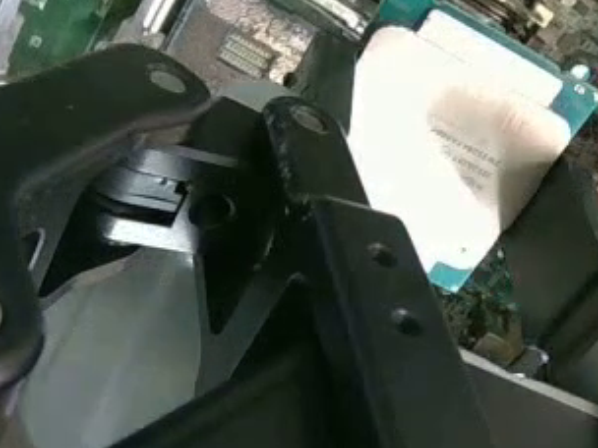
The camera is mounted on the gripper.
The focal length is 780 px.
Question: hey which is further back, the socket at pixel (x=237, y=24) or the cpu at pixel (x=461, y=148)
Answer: That would be the socket.

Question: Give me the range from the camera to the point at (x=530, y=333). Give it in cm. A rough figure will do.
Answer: I'd say 13 cm.

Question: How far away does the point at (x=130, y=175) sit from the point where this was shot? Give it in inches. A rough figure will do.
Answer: 4 in, roughly.

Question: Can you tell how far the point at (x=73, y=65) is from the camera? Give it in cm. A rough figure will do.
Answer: The depth is 10 cm.

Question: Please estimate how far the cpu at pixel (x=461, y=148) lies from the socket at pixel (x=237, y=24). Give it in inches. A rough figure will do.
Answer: Just about 7 in.

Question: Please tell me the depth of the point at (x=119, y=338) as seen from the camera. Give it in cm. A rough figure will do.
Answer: 30 cm.

